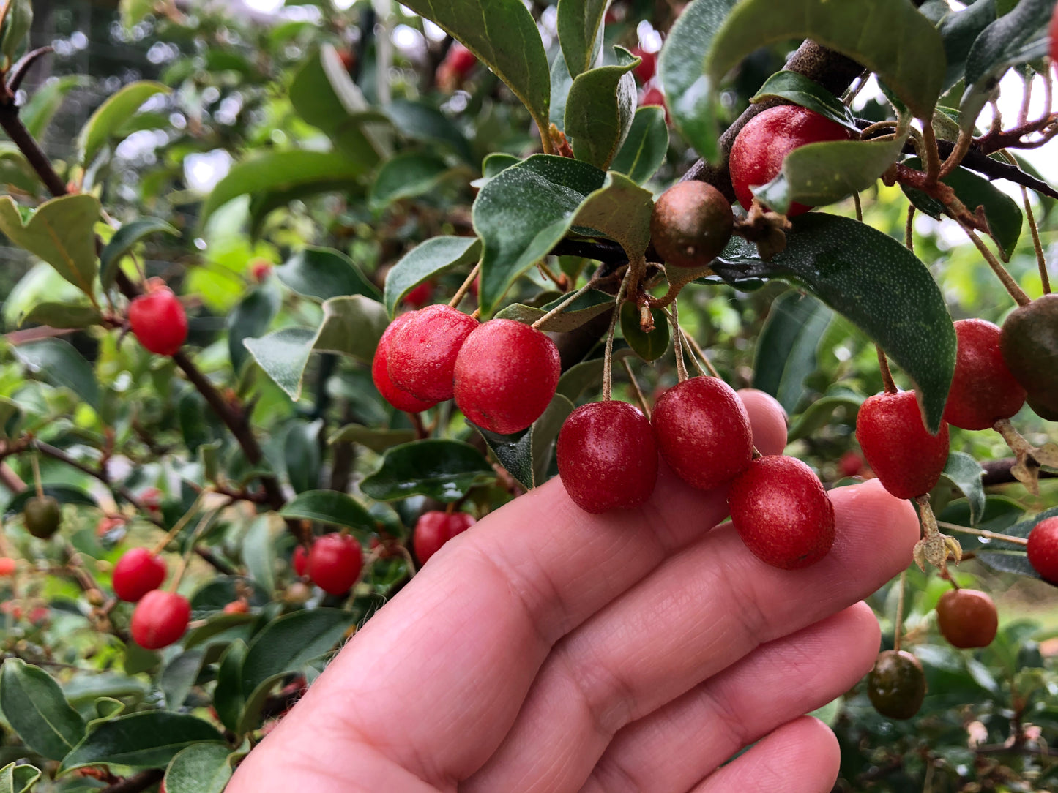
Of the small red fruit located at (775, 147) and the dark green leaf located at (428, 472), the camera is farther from the dark green leaf.
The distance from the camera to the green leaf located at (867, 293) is 5.9 in.
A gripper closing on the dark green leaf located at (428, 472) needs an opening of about 0.6 in.
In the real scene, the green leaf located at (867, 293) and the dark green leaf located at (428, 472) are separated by 4.9 in, point to point.
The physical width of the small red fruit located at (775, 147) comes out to 0.7 in.
